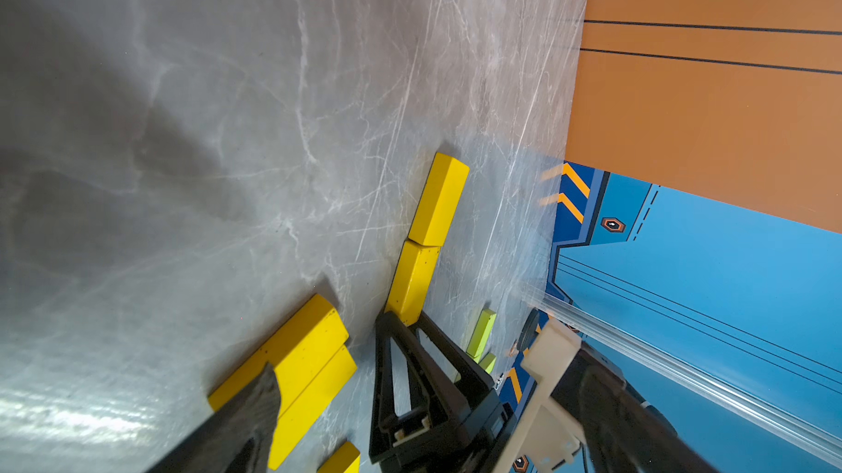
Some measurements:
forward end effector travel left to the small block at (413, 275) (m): 0.112
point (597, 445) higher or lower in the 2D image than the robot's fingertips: lower
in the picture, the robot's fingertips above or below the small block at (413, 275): below
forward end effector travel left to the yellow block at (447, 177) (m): 0.135
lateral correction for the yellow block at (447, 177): right
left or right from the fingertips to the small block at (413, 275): left
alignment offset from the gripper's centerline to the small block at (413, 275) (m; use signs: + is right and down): (-0.014, 0.048)
